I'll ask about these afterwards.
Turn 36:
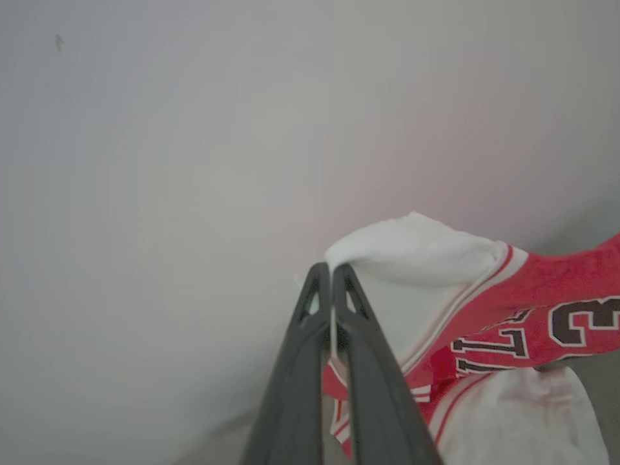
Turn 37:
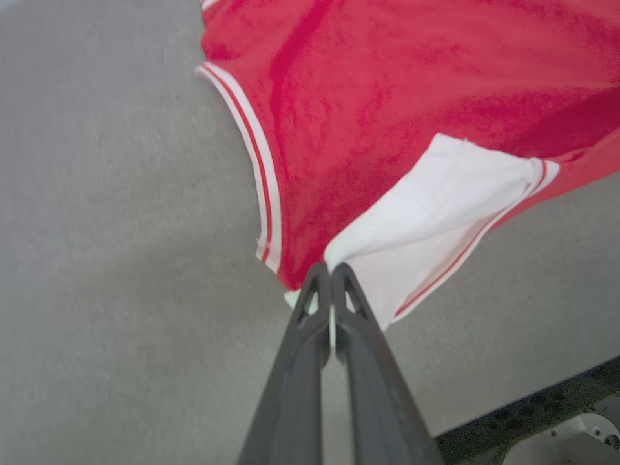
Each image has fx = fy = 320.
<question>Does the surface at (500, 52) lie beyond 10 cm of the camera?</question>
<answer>yep</answer>
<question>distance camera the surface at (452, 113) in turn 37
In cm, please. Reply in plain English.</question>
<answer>Estimated at 23.3 cm.</answer>
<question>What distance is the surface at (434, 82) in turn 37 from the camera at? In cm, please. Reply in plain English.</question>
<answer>Close to 23.6 cm.</answer>
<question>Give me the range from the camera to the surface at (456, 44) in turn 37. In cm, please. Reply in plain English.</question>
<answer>I'd say 23.2 cm.</answer>
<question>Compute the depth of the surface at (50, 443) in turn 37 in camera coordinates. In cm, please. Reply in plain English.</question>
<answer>Roughly 25.6 cm from the viewpoint.</answer>
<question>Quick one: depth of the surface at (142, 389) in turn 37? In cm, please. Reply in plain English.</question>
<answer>Somewhere near 25.4 cm.</answer>
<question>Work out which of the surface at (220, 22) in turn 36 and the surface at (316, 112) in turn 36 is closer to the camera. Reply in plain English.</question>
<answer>Going with the surface at (220, 22) in turn 36.</answer>
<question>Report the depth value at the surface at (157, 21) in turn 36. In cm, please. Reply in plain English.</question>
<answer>The camera is 23.5 cm from the surface at (157, 21) in turn 36.</answer>
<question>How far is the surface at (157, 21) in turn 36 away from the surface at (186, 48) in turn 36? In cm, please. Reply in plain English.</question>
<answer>It's about 2.6 cm.</answer>
